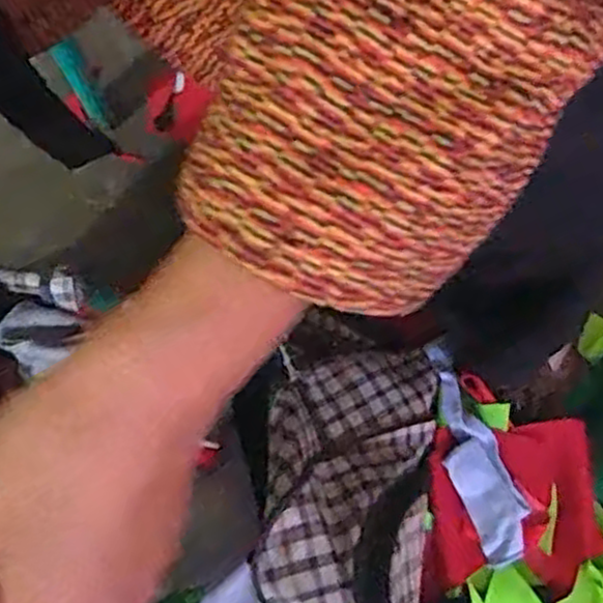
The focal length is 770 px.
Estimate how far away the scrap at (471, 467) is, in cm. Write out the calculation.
Edge pixels: (425, 346), (519, 558)
Actual span: about 18.4 cm
Span in the image = sqrt((519 - 425)^2 + (558 - 346)^2) = 232 px
Depth = focal length * actual span / span in the image = 770 * 18.4 / 232 = 61.1 cm
